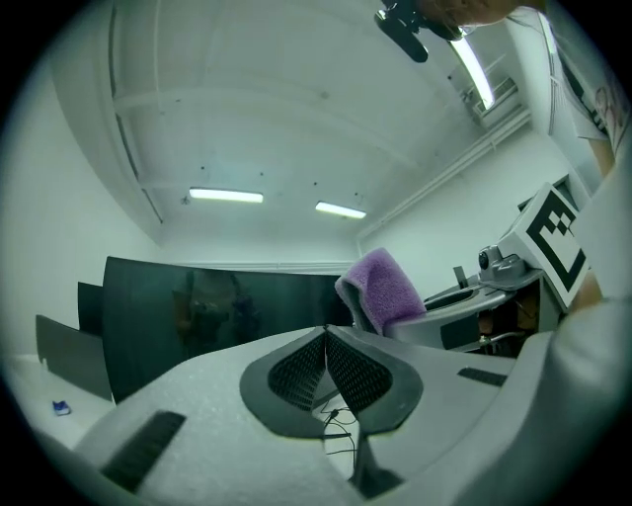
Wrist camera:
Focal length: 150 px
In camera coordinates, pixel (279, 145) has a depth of 2.10 m.
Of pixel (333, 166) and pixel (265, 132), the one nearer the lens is pixel (265, 132).
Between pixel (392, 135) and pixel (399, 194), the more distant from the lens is pixel (399, 194).
